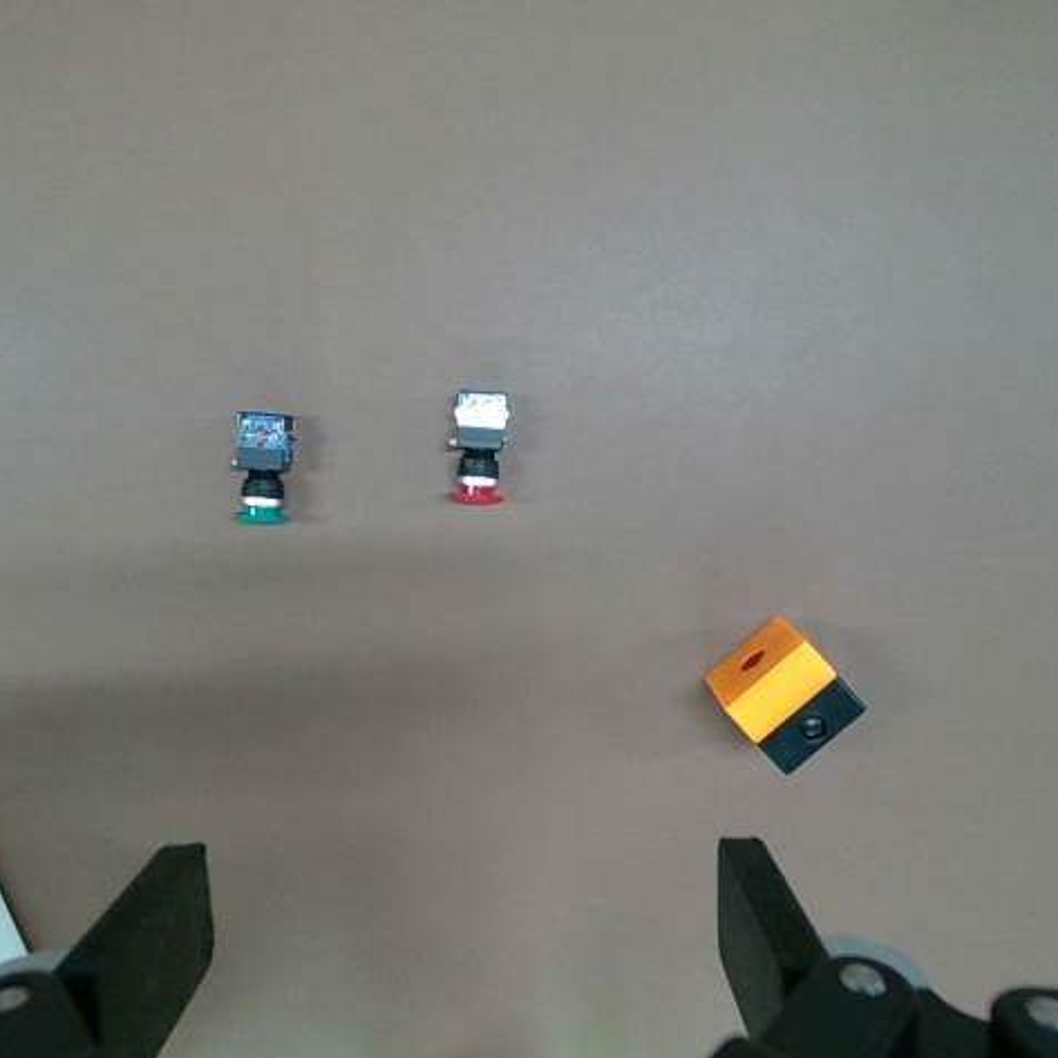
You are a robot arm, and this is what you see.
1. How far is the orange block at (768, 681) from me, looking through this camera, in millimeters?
572 millimeters.
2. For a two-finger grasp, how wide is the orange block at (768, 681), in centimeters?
7 centimeters.
